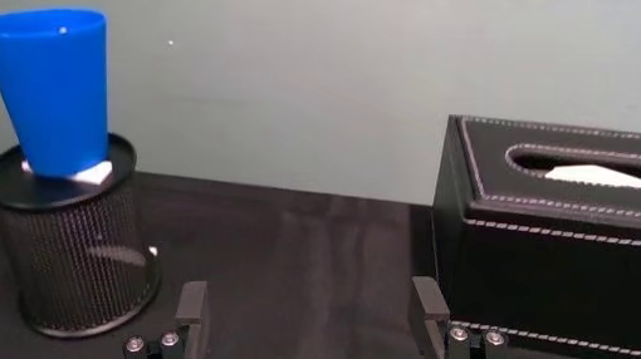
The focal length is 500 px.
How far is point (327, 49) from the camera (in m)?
0.695
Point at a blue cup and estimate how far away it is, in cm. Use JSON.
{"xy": [44, 55], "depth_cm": 23.3}
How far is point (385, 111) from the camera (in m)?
0.719
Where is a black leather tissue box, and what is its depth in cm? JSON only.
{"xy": [562, 265], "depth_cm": 26.1}
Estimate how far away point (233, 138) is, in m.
0.784
